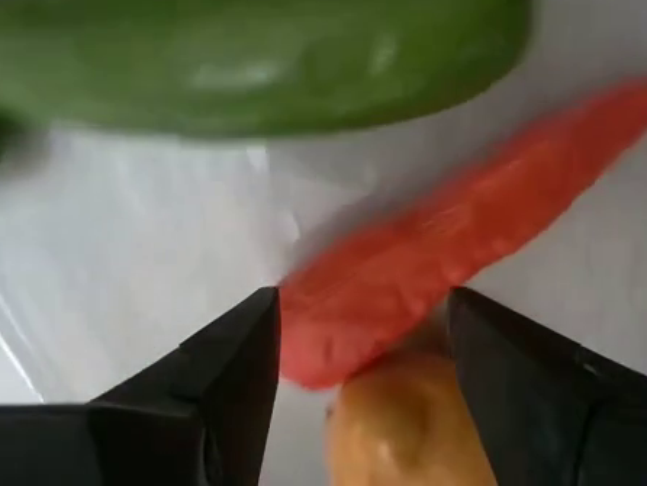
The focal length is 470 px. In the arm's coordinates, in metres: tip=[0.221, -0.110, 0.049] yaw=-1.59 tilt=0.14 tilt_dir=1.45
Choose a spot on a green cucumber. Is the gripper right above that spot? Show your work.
Green cucumber: at (208, 50)
Where the gripper would land: (371, 253)
Offset right in the picture ≈ -0.039 m
Offset up in the picture ≈ 0.057 m
Picture right, in the arm's axes = (cos(yaw), sin(yaw)) = (cos(-1.59), sin(-1.59)) = (-0.019, -1.000)
Picture up, in the arm's axes = (-sin(yaw), cos(yaw)) = (1.000, -0.019)
Move = offset right × picture right + offset up × picture up = -0.039 × (-0.019, -1.000) + 0.057 × (1.000, -0.019) = (0.058, 0.038) m
Target = tip + move = (0.221, -0.110) + (0.058, 0.038) = (0.279, -0.072) m
Distance to move = √(0.058² + 0.038²) = 0.069 m
Lined up (within 0.02 m)? 0.069 ≥ 0.02, so no
